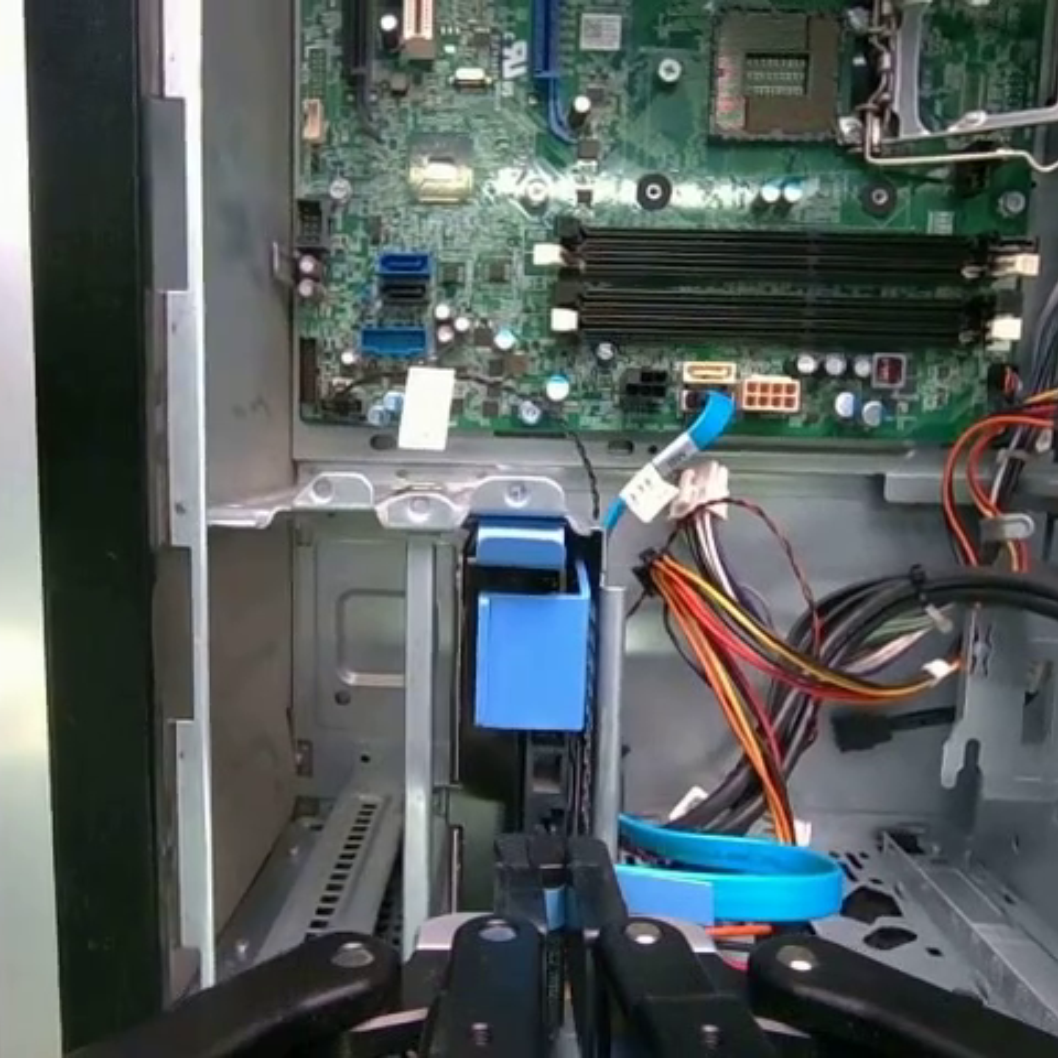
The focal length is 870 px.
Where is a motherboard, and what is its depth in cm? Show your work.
Pixel: (613, 210)
Edges: (296, 221), (1026, 221)
Size in pixels = 1026 - 296 = 730 px
Real size: about 24.4 cm
Distance = focal length * real size / size in pixels = 870 * 24.4 / 730 = 29.1 cm
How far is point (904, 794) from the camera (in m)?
0.329
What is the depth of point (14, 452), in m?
0.325
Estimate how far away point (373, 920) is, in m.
0.233
